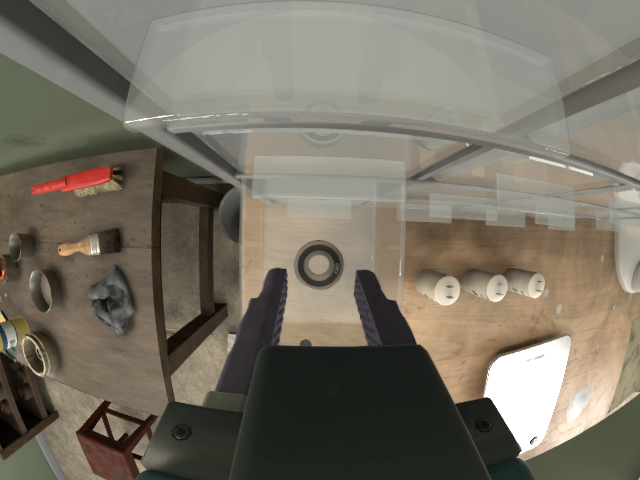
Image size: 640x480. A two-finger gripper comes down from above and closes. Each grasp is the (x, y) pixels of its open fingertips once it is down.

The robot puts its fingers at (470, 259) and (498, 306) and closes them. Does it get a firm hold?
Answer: Yes

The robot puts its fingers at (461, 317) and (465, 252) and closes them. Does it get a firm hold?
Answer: No

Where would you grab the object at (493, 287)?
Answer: [[477, 306], [491, 261]]

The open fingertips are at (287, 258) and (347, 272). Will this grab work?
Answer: Yes

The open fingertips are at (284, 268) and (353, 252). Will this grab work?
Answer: Yes

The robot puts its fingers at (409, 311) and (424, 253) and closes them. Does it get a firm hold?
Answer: No

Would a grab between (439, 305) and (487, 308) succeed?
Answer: No

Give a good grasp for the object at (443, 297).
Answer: [[426, 308], [446, 262]]

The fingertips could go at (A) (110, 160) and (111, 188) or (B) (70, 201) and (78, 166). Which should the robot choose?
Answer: B

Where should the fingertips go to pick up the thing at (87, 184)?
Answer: [[72, 196], [74, 171]]

